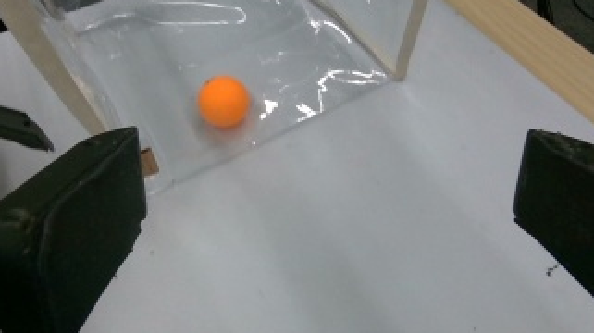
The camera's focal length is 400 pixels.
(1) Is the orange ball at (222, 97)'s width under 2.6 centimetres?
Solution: no
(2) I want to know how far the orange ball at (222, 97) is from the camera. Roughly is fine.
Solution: I'd estimate 30 centimetres.
